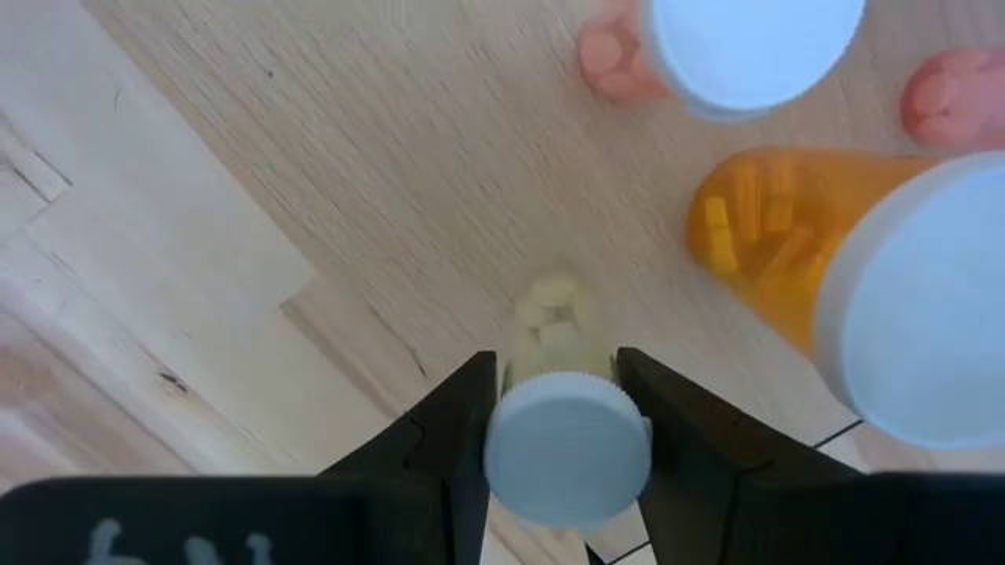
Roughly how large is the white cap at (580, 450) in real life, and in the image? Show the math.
Real size ≈ 2.5 cm
Endpoints: (486, 450), (649, 450)
Size in the image = 649 - 486 = 163 px
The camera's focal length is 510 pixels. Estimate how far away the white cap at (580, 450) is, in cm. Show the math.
Depth = focal length · real size / size in the image = 510 · 2.5 / 163 = 7.8 cm
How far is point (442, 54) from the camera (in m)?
0.12
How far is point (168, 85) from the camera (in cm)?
16.4
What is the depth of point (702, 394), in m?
0.08
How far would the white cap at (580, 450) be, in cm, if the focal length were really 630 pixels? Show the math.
Depth = focal length · real size / size in the image = 630 · 2.5 / 163 = 9.7 cm
